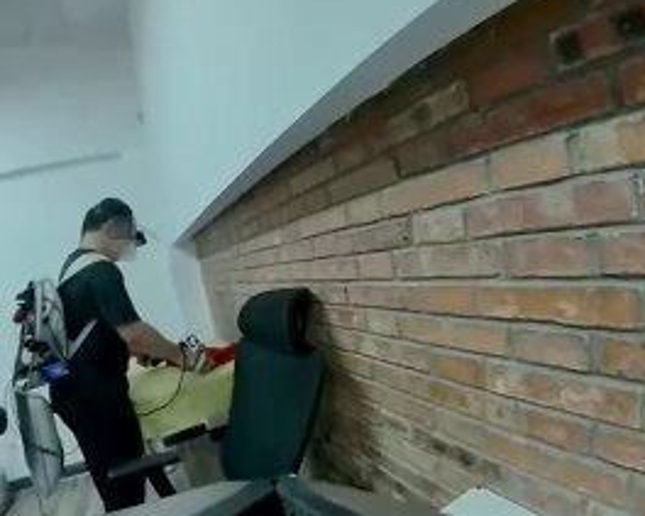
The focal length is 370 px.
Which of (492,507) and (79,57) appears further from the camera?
(79,57)

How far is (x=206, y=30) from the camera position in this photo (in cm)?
93.4

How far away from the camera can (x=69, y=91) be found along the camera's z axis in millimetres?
2204

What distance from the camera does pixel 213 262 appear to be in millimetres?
2023

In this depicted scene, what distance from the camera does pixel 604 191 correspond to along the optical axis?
37.1 centimetres

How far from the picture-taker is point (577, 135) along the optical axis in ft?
1.27

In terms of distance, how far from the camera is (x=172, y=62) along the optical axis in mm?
1360

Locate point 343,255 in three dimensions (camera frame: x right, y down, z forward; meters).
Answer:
(0.049, -0.006, 0.868)

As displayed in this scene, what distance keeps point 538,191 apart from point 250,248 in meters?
1.11

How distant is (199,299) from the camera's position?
8.013ft

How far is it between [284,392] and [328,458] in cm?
39.9

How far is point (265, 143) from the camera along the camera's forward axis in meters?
0.77

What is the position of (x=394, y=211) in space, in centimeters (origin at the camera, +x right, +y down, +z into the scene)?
(13.3, -8.6, 68.8)

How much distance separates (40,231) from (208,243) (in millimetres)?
1229

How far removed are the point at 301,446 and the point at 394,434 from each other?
221 millimetres

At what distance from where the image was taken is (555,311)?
17.45 inches

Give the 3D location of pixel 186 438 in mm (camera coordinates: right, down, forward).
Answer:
(-990, 1338, 2415)

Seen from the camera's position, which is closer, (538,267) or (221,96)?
(538,267)

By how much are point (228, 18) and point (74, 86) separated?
2212 millimetres

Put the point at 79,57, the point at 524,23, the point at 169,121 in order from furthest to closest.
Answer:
the point at 79,57
the point at 169,121
the point at 524,23

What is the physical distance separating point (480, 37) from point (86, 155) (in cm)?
258.9

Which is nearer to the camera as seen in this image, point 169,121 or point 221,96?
point 221,96

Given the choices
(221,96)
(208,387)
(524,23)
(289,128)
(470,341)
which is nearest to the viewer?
(524,23)
